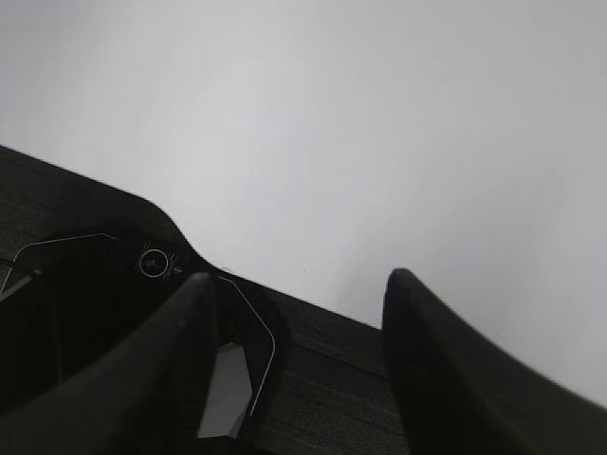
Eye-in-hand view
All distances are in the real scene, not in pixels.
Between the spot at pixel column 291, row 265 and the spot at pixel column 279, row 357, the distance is 66.4 cm.
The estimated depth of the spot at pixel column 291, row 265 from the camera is 27.9 cm.
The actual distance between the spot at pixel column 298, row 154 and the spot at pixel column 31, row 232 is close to 90.4 cm.
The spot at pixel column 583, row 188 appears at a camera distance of 27.9 cm.
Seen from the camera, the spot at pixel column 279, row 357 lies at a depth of 89.3 cm.
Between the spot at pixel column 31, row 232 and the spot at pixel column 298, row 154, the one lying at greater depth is the spot at pixel column 31, row 232.
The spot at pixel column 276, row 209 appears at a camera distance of 28.2 cm.
